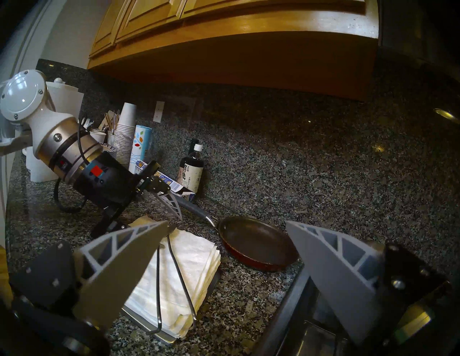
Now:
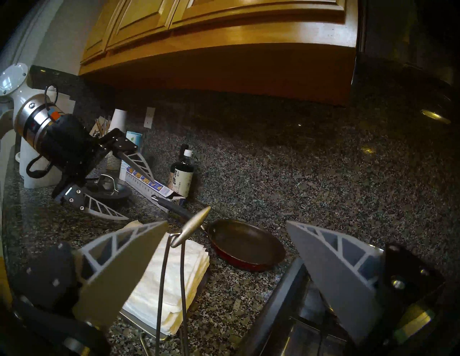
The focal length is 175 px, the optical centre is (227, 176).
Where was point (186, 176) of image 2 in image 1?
[196, 171]
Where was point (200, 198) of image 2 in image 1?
[210, 194]
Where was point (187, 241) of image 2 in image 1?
[197, 238]
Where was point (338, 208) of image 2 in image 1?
[353, 207]
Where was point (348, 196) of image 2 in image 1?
[365, 195]
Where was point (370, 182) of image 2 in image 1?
[388, 181]
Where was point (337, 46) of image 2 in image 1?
[359, 37]
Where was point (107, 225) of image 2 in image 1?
[115, 220]
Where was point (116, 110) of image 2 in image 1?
[126, 104]
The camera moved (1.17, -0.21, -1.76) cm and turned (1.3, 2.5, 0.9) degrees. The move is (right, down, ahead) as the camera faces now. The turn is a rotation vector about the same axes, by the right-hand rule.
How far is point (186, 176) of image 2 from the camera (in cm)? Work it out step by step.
Same point in image 1: (196, 171)
Lens distortion: small
Without the rotation = (196, 171) rotated by (-1.3, -2.5, -0.9) degrees = (188, 175)
Disparity in x = 188 - 186 = 2 px, too small to triangulate
Depth by eye ≈ 63.4 cm
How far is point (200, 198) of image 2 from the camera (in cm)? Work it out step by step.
Same point in image 1: (210, 194)
Lens distortion: small
Without the rotation = (210, 194) rotated by (-1.3, -2.5, -0.9) degrees = (203, 198)
Disparity in x = 203 - 200 = 3 px, too small to triangulate
Depth by eye ≈ 72.4 cm
